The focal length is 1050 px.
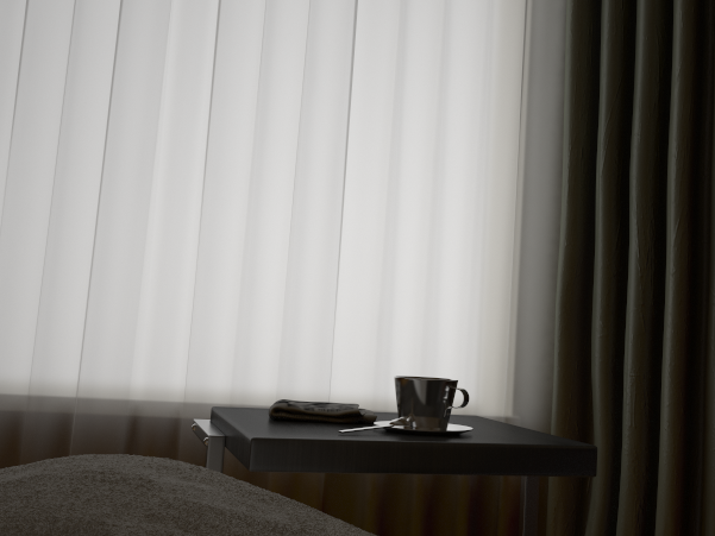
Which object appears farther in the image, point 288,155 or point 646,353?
point 288,155

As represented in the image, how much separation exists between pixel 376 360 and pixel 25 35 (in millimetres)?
1118

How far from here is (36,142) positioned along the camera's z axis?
2500mm

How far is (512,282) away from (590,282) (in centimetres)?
19

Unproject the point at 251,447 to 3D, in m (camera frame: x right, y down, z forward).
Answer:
(-0.14, 0.23, 1.40)

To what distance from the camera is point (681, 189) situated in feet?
7.41

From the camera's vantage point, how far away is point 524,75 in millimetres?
2579

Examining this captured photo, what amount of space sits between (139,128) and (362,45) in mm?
573

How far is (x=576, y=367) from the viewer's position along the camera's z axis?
2.46 metres

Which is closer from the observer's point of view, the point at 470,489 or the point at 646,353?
the point at 646,353

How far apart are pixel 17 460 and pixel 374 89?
3.89 ft

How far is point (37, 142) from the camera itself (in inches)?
98.5

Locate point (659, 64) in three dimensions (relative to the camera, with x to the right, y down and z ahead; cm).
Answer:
(70, -47, 235)

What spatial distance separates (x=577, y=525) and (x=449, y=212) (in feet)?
2.62

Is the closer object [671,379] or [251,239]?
[671,379]

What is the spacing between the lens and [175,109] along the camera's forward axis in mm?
2532

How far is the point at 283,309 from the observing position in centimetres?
250

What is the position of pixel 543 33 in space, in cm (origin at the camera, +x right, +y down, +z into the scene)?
(47, -59, 261)

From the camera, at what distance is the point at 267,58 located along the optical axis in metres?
2.53

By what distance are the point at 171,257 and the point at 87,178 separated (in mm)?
272

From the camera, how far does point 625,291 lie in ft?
7.92
